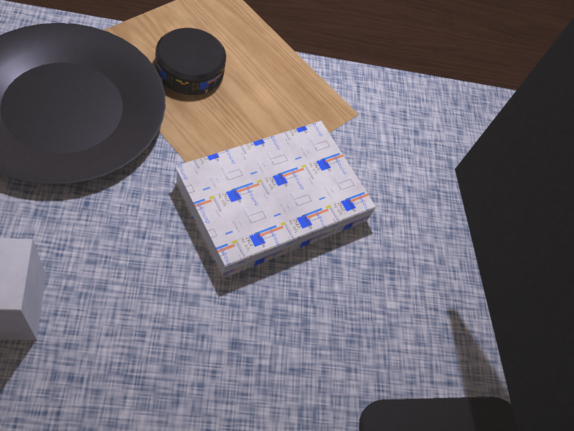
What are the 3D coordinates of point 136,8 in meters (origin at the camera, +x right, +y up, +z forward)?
(-0.432, 0.595, 1.705)

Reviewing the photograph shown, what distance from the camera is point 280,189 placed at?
649 mm

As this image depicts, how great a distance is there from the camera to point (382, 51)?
5.958 feet

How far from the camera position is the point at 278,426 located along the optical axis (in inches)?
21.96

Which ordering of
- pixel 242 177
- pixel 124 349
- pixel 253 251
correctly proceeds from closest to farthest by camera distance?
1. pixel 124 349
2. pixel 253 251
3. pixel 242 177

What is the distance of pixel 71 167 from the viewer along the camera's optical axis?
635mm

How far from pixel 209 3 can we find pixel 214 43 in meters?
0.11

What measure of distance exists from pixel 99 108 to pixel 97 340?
0.28m

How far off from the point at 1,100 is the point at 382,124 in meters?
0.46

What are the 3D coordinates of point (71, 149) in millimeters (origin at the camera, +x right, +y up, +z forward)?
(-238, 72, 655)

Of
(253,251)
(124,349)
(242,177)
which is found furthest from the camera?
(242,177)

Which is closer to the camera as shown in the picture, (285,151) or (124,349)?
(124,349)

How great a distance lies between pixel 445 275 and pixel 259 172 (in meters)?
0.24

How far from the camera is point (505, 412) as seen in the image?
1.961ft

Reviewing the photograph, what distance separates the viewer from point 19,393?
52.8 centimetres

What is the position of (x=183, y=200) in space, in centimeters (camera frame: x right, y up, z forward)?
(-11.4, 1.6, 65.5)

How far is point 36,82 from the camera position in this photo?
0.69m

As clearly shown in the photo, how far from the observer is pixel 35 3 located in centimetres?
164.1

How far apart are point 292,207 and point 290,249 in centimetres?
4.5

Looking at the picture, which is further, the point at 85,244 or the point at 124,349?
the point at 85,244

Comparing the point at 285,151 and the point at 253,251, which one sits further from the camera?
the point at 285,151

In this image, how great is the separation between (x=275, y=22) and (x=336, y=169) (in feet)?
4.04

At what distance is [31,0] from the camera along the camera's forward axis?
5.391 feet
